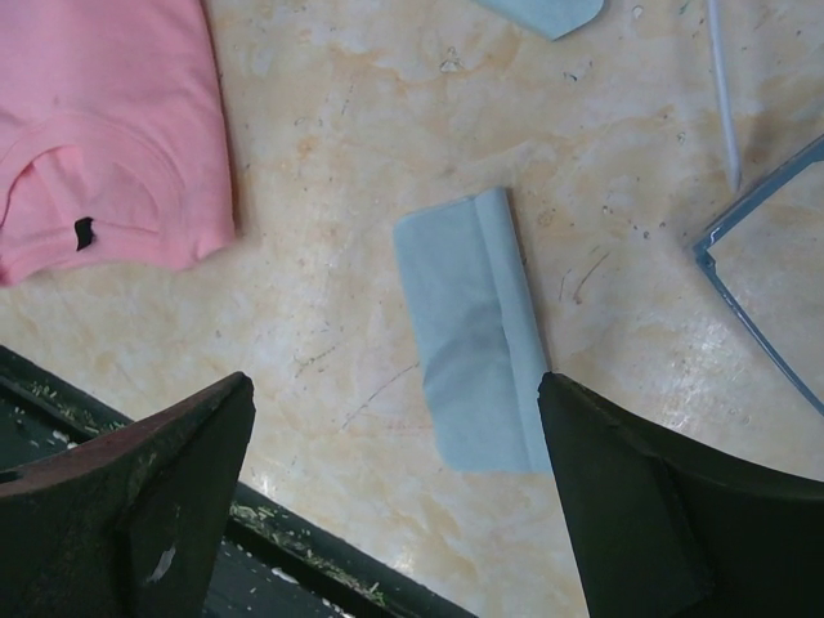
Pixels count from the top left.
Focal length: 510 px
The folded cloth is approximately six centimetres in width.
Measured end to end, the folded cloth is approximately fourteen centimetres.
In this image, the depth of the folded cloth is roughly twenty-five centimetres.
